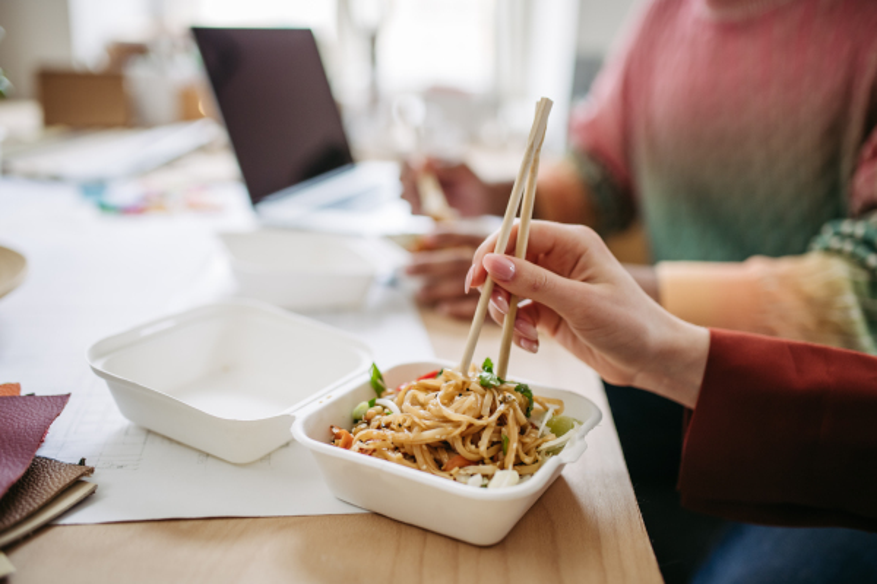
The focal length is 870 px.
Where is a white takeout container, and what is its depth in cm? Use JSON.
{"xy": [424, 486], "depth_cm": 43.7}
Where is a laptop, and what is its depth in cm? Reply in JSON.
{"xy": [287, 124], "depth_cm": 92.5}
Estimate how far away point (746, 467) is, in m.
0.531
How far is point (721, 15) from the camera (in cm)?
92.9
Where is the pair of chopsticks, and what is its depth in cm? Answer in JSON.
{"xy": [502, 241], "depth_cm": 50.8}
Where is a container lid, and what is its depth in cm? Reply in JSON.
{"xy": [234, 358], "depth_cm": 62.4}
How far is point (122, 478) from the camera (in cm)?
49.1
